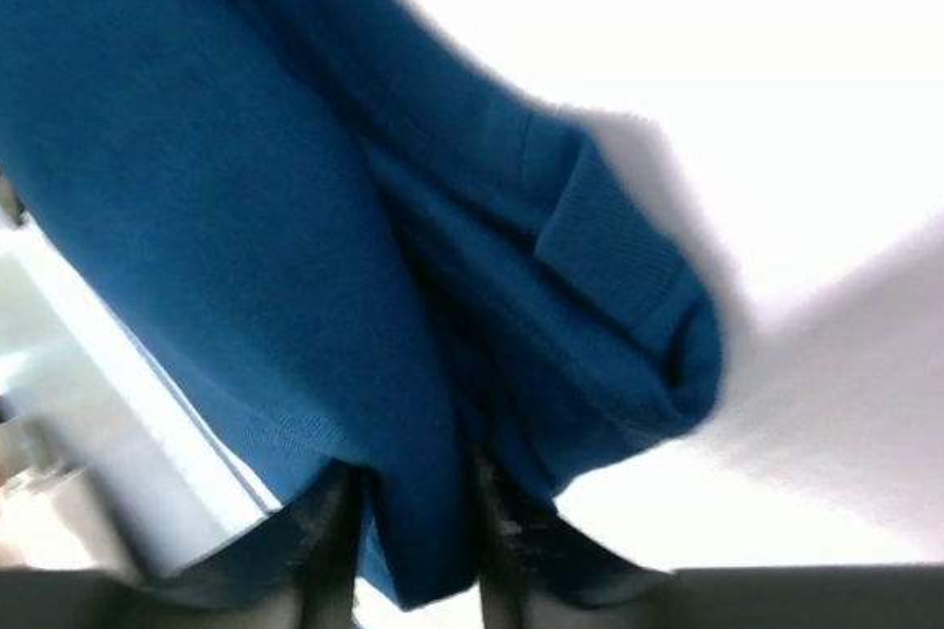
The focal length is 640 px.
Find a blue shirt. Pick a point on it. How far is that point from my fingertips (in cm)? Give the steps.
Where the fingertips would meet: pixel (413, 454), depth ≈ 14.9 cm
Blue shirt: pixel (196, 215), depth ≈ 13.3 cm
Ahead = object depth - fingertip depth = 13.3 - 14.9 = -1.6 cm
Right of the fingertips ≈ -4.5 cm
Down from the fingertips ≈ -5.2 cm
Straight-line distance = √(ahead² + right² + down²) = √((-1.6)² + (-4.5)² + (-5.2)²) = 7.1 cm
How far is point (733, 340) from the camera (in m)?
0.12
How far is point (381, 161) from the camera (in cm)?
14.3
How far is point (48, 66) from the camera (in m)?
0.14
